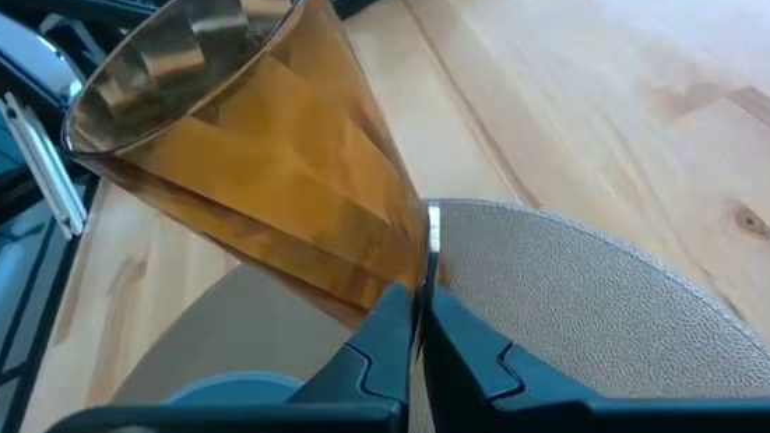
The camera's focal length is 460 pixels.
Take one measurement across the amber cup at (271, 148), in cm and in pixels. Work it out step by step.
Physical size ≈ 7.0 cm
Edges: (216, 241), (341, 32)
Size in pixels = √((341 - 216)² + (241 - 32)²) = 244 px
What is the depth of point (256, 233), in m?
0.134
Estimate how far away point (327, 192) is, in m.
0.136
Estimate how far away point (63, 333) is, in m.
0.361
